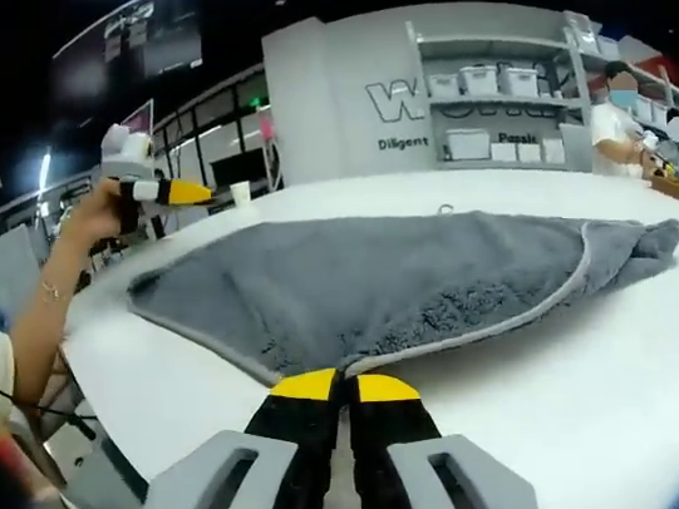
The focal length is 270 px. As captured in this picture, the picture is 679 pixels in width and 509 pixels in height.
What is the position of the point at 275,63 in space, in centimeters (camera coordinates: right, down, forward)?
(-73.0, -219.6, 240.1)

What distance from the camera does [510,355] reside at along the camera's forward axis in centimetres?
11.9

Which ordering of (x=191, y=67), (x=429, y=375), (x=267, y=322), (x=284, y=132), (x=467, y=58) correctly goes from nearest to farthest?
(x=429, y=375) < (x=267, y=322) < (x=191, y=67) < (x=467, y=58) < (x=284, y=132)

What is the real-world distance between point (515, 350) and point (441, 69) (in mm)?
2893

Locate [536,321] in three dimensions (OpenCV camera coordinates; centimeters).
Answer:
(12.8, 4.4, 13.3)

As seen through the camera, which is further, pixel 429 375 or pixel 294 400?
pixel 429 375

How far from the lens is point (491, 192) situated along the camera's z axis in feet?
1.78

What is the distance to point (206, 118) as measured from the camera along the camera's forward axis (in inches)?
140.99

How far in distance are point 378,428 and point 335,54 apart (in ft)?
10.55

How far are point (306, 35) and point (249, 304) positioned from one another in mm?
3198

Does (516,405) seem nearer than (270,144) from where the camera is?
Yes

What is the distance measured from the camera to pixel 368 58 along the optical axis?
2280 mm

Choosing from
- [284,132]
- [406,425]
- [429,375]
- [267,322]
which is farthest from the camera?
[284,132]

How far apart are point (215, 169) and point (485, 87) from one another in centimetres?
377.3

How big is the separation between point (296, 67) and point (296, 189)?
2247mm

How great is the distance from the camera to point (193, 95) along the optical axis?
3366mm

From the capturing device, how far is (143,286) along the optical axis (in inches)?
11.53

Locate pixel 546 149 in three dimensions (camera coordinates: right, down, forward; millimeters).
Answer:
(1919, -953, 1751)

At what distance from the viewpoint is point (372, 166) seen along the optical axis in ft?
9.05

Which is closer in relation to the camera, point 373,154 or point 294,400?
point 294,400

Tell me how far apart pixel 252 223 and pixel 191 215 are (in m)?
1.97

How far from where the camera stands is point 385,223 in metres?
0.35

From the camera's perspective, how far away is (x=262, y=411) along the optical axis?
3.01 inches
